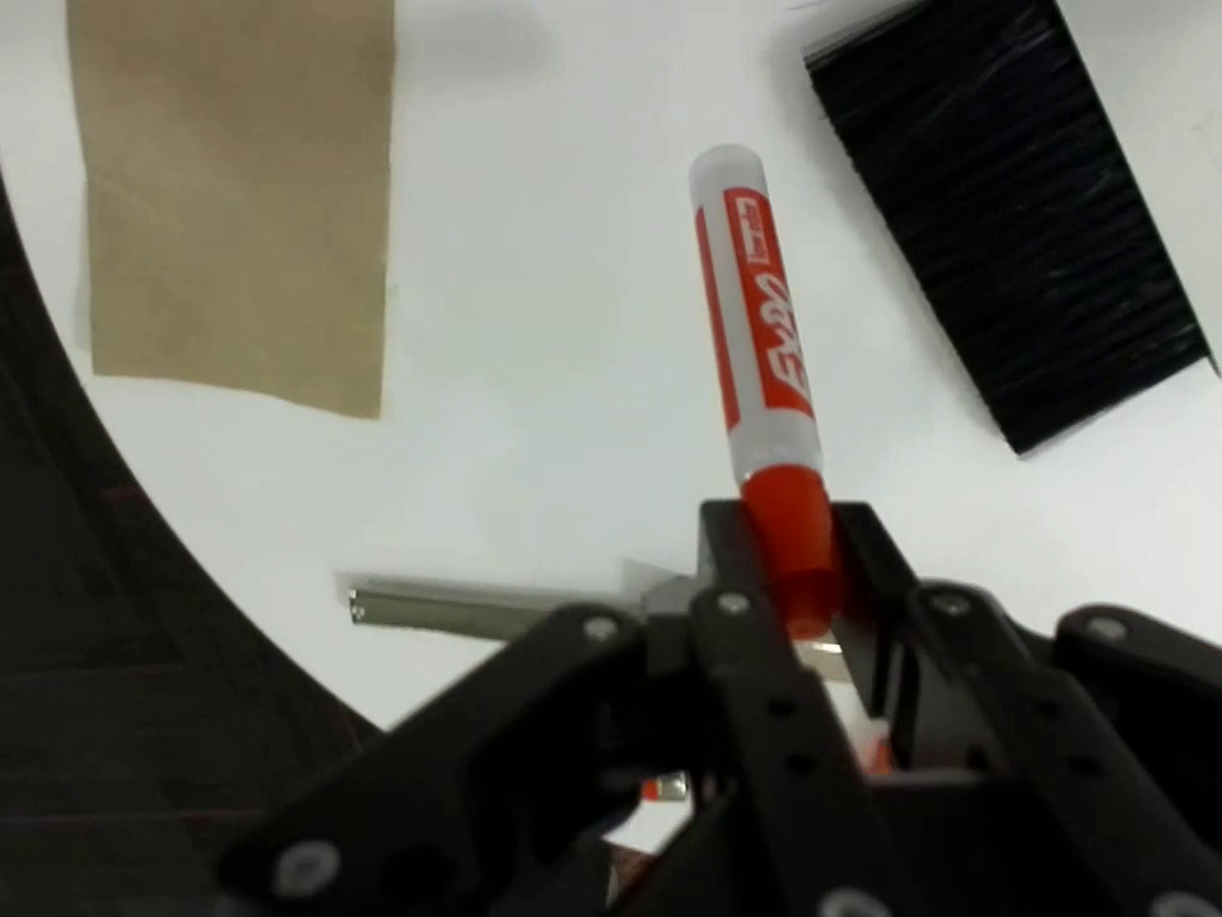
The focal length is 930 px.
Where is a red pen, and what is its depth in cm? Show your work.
Location: (774, 441)
Edge pixels: (723, 399), (808, 385)
Apparent span = sqrt((808 - 723)^2 + (399 - 385)^2) = 86 px
True span ≈ 1.7 cm
Depth = focal length * true span / apparent span = 930 * 1.7 / 86 = 18.4 cm
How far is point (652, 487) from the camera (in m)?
0.347
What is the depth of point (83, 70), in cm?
29.1
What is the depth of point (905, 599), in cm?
12.9
